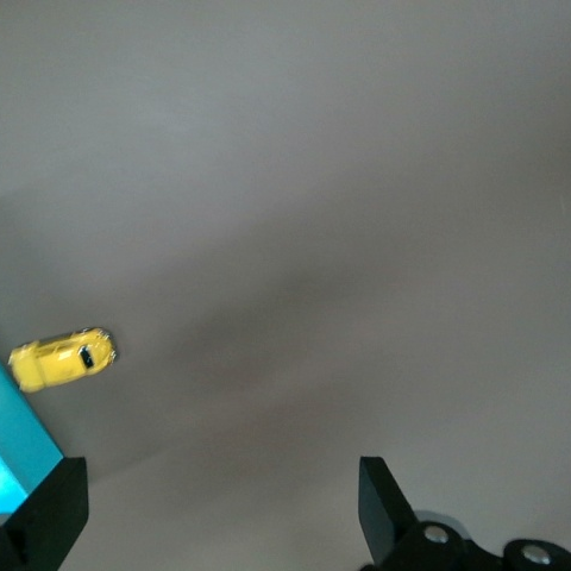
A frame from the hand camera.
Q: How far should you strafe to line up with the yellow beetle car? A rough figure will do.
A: 7 inches left.
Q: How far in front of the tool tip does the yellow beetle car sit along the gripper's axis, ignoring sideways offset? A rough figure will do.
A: 12 inches.
